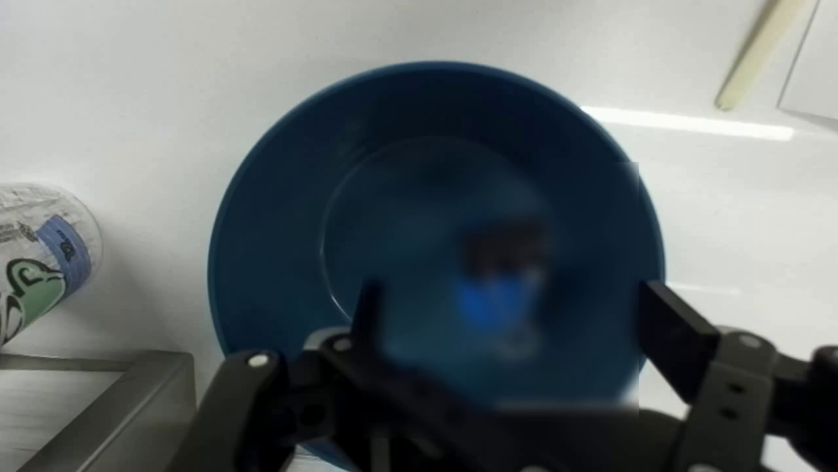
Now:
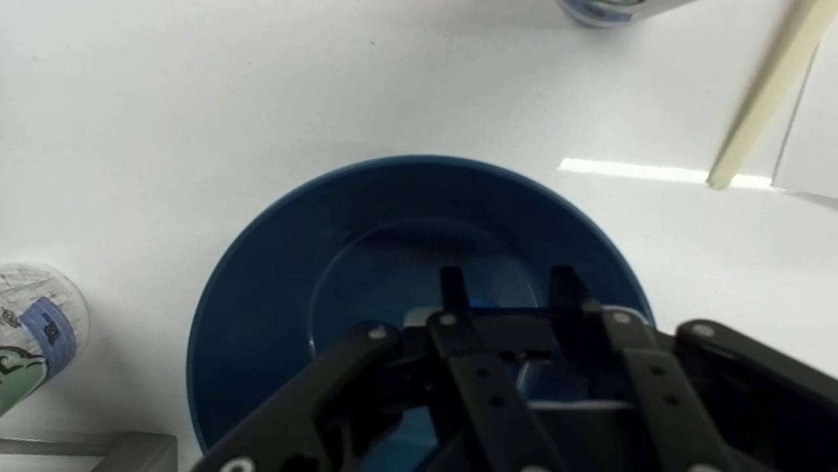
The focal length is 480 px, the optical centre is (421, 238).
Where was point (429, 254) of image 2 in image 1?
[438, 175]
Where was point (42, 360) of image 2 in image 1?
[60, 276]
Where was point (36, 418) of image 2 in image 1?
[56, 335]
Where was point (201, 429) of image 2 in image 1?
[224, 335]
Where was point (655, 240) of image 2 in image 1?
[660, 162]
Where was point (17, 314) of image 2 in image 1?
[33, 229]
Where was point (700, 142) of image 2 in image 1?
[710, 62]
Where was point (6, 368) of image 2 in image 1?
[28, 280]
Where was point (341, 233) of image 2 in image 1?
[352, 152]
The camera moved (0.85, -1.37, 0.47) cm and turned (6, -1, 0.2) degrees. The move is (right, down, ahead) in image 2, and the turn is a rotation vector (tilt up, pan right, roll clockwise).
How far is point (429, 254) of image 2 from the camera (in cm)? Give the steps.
Same point in image 1: (438, 175)
Lens distortion: small
Without the rotation = (438, 175) rotated by (-6, 1, -0.2) degrees = (446, 226)
Parallax in y = 226 − 254 = -28 px
Pixels from centre = 226 − 238 = -12 px
Depth = (focal length × move down − pixels from centre × move ahead) / parallax = (480 × (-1.37) − (-12) × 0.47) / (-28) = (-657.6 − (-5.64)) / (-28) = -651.96 / (-28) = 23.3 cm
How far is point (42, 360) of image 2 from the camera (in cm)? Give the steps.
Same point in image 1: (60, 276)
Lens distortion: small
Without the rotation = (60, 276) rotated by (-6, 1, -0.2) degrees = (68, 328)
Parallax in y = 328 − 360 = -32 px
Pixels from centre = 328 − 238 = 90 px
Depth = (focal length × move down − pixels from centre × move ahead) / parallax = (480 × (-1.37) − 90 × 0.47) / (-32) = (-657.6 − 42.3) / (-32) = -699.9 / (-32) = 21.9 cm
